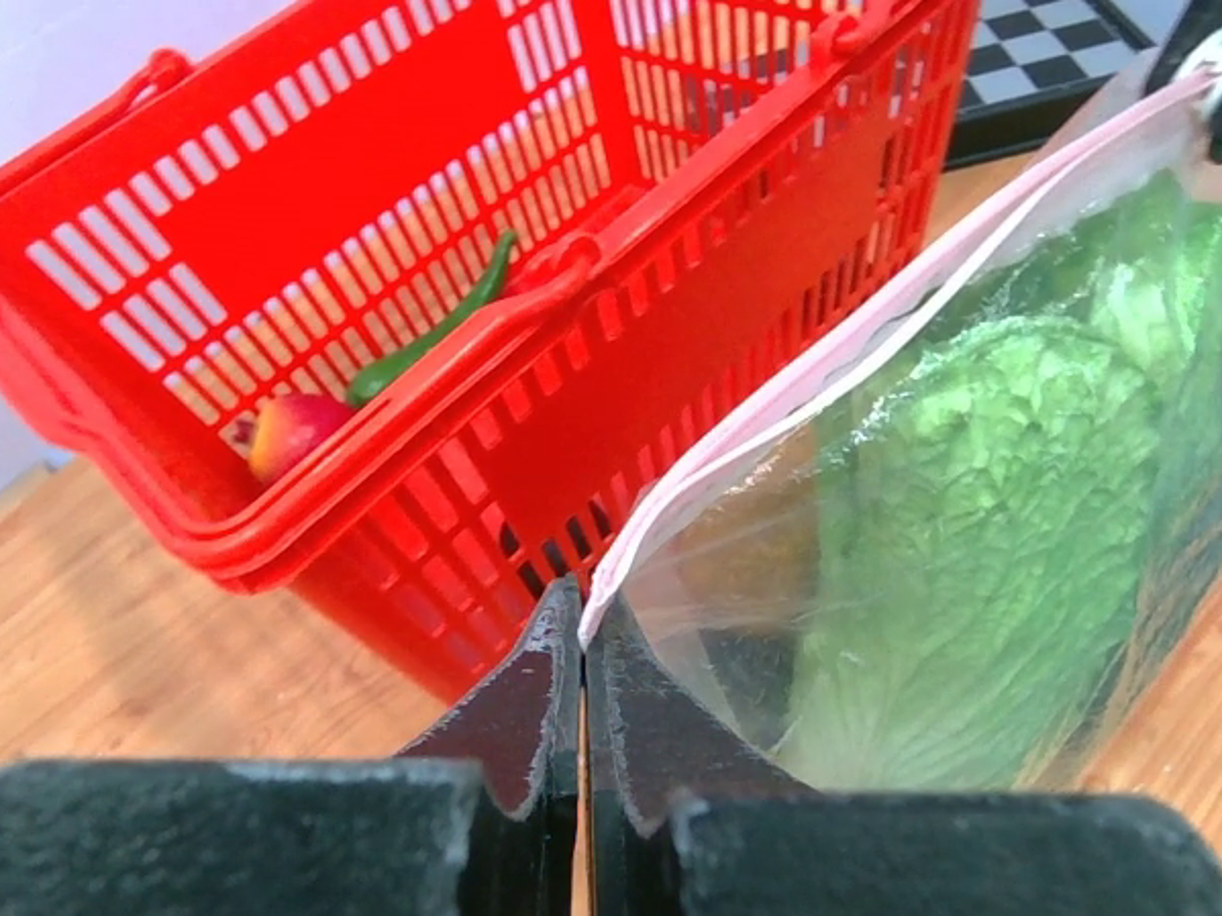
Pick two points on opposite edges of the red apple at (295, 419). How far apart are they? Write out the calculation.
Actual size: about 5.8 cm
Endpoints: (249, 459), (324, 396)
Size in the image = sqrt((324 - 249)^2 + (459 - 396)^2) = 98 px
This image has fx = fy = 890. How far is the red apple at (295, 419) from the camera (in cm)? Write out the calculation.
Distance from the camera = focal length * actual size / size in the image = 890 * 5.8 / 98 = 52.7 cm
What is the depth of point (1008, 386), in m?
0.152
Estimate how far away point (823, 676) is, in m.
0.172
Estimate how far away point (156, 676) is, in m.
0.527
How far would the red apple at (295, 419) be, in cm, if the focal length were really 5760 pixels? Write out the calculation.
Distance from the camera = focal length * actual size / size in the image = 5760 * 5.8 / 98 = 340.9 cm
